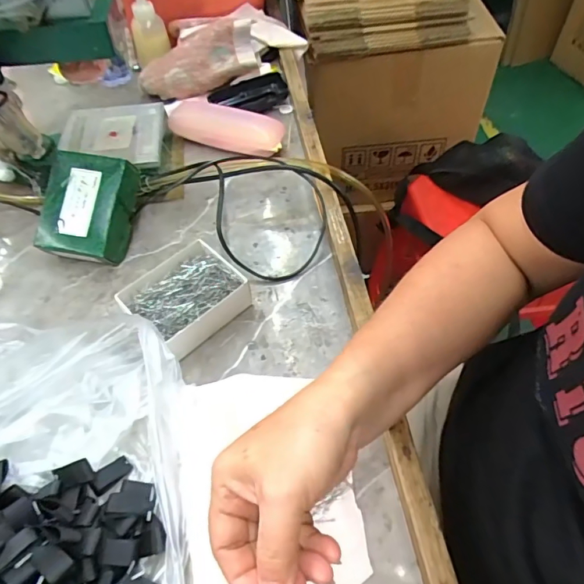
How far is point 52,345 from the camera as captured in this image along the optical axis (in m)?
0.393

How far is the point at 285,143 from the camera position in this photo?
1.938ft

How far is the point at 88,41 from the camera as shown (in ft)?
1.423

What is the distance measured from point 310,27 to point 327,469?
64.5 centimetres

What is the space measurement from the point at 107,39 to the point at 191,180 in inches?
6.05

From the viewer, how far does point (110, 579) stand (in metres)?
0.315

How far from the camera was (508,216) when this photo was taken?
1.125 feet

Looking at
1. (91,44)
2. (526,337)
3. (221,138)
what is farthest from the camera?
(221,138)

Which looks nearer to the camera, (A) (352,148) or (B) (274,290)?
(B) (274,290)

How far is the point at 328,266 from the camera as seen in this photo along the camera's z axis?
490 millimetres

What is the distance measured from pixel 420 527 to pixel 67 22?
511 mm

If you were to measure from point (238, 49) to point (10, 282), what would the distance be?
0.401m

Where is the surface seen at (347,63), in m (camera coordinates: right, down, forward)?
(0.085, -0.351, 0.711)

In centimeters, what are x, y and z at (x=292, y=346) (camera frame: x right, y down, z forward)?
(0.1, 5.2, 43.4)

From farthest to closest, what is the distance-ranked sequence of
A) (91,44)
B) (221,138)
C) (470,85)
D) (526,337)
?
(470,85), (221,138), (91,44), (526,337)

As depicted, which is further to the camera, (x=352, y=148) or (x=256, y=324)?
(x=352, y=148)

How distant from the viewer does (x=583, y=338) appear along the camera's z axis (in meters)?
0.247

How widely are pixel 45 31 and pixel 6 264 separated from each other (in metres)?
0.240

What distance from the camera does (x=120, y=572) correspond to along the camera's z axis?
319 millimetres

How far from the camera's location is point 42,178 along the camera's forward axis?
53.7 centimetres

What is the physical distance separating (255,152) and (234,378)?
0.300 m

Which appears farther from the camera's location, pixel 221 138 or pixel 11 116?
pixel 221 138

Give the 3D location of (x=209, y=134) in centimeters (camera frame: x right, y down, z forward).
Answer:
(-10.4, -19.7, 57.8)
